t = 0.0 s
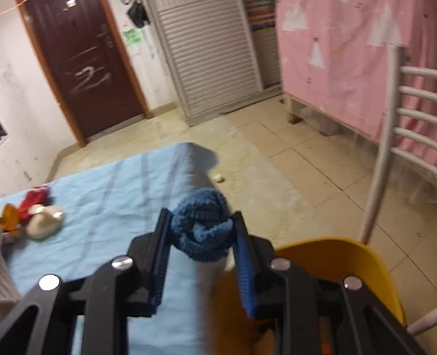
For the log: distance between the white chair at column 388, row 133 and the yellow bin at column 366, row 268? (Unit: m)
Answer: 0.2 meters.
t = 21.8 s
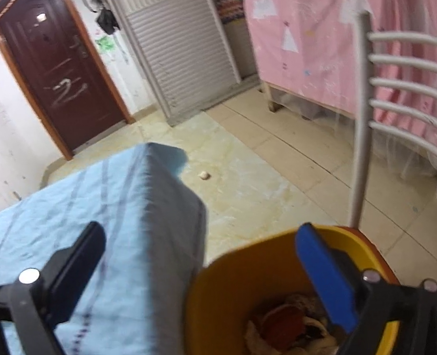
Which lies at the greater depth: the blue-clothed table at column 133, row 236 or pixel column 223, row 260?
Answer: Pixel column 223, row 260.
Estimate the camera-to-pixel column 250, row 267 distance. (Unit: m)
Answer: 0.3 meters.
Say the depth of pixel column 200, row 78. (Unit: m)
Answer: 2.0 meters.
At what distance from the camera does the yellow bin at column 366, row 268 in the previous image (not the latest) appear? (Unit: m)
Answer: 0.3 meters.
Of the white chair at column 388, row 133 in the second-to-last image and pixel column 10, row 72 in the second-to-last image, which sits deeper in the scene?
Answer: Pixel column 10, row 72 in the second-to-last image.
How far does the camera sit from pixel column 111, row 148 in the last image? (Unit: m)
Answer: 2.2 meters.
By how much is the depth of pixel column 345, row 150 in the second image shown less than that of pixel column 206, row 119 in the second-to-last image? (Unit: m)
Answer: 0.9 meters.
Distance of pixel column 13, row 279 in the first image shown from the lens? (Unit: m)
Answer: 0.2 meters.
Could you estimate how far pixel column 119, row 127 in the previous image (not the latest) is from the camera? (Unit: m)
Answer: 2.5 meters.
